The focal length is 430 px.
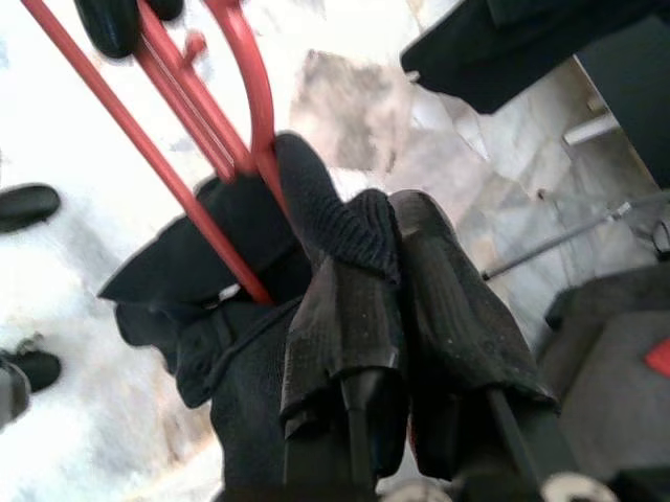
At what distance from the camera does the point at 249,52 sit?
128 millimetres

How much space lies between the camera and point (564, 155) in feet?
4.095

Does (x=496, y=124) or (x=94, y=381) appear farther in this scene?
(x=496, y=124)

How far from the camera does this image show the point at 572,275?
3.865 feet

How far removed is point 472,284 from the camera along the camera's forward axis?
6.3 cm

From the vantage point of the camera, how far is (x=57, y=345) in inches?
26.06

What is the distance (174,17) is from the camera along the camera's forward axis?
0.168 m

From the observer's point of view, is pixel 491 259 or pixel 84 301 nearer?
pixel 84 301

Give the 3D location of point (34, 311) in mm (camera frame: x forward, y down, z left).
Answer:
(661, 98, 468)

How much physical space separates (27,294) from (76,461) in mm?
271

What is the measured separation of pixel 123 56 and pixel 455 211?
3.199 feet

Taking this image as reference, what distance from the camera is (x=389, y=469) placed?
0.066m

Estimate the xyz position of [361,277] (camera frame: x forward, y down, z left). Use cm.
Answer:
(6.3, 0.4, -0.4)

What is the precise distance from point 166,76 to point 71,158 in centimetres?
70.7

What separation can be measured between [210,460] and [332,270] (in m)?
0.818

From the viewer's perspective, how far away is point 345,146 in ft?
3.157

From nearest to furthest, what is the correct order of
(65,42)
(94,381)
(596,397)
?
(65,42)
(94,381)
(596,397)

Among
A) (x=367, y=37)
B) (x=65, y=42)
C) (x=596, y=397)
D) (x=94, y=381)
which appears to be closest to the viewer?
(x=65, y=42)

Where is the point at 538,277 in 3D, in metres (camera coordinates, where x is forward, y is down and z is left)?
(1.125, 0.078, -0.546)

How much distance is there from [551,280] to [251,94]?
46.79 inches

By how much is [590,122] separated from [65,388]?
137.2 centimetres

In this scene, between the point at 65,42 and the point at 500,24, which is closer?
the point at 65,42

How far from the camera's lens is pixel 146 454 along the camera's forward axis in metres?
0.709
